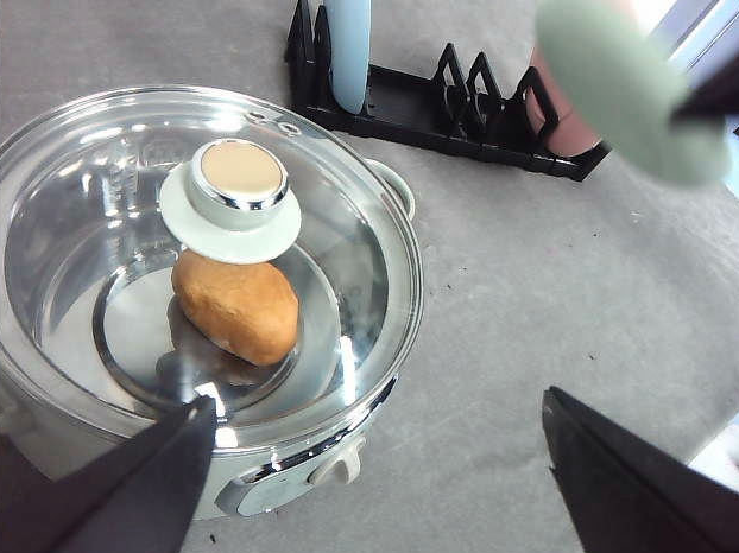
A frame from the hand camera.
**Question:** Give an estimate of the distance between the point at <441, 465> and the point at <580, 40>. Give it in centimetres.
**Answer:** About 31.9 cm apart.

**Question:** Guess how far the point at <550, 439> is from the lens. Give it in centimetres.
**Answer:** About 11.9 cm.

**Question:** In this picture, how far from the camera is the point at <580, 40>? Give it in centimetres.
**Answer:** I'd say 28.5 cm.

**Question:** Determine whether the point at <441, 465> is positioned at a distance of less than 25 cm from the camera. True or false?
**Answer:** False.

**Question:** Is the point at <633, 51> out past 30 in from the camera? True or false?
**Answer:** False.

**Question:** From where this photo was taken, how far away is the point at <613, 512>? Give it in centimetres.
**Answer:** It's about 9.3 cm away.

